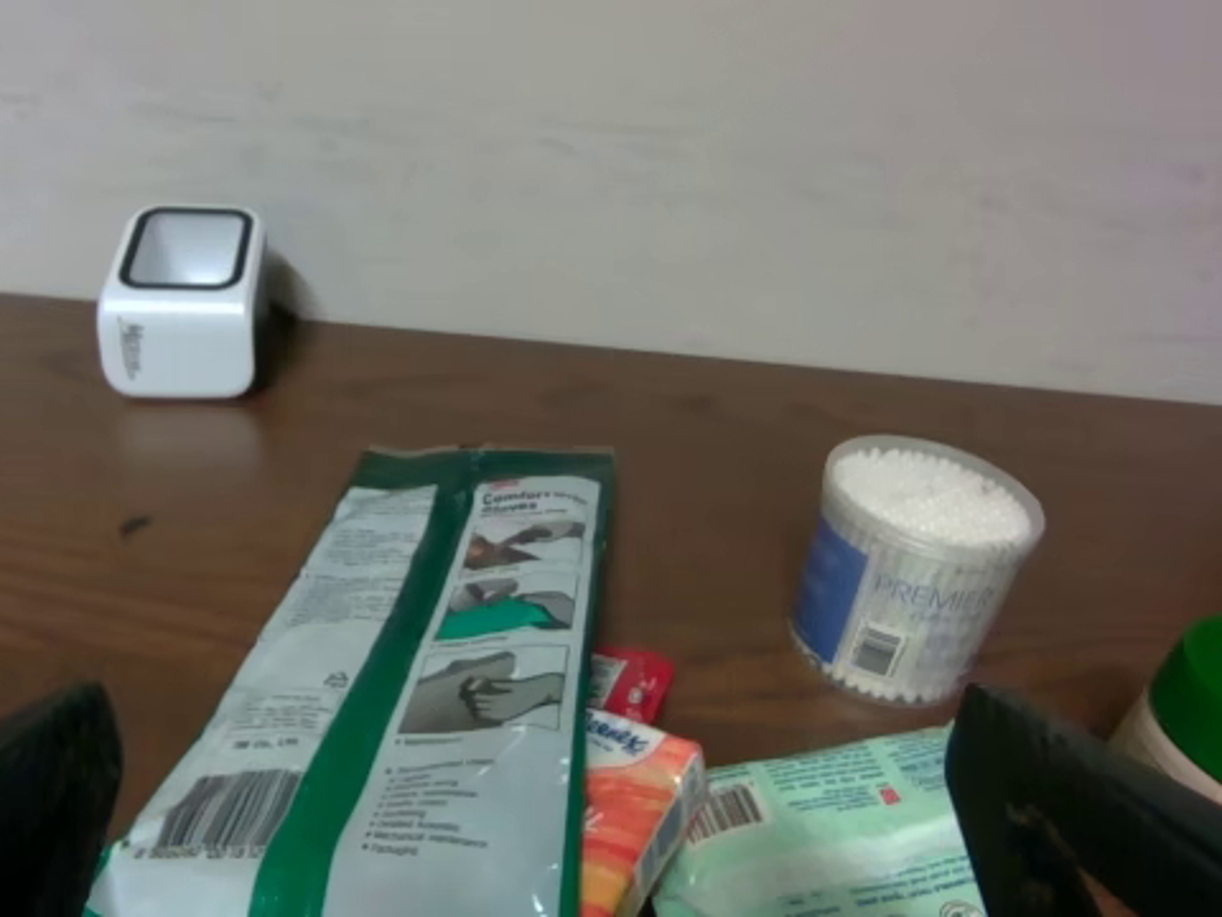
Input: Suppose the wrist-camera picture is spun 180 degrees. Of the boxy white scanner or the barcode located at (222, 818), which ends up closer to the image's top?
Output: the barcode
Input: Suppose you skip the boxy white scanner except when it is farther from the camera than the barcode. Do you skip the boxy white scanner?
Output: no
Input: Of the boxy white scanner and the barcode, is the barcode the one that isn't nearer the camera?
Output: no
